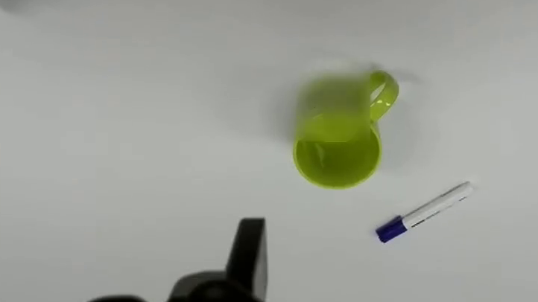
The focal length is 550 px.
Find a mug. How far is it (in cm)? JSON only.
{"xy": [338, 110], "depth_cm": 50.5}
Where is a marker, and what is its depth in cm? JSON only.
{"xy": [461, 192], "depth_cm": 65.2}
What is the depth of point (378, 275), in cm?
74.2
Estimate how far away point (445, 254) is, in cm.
71.7
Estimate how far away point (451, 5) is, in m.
0.540
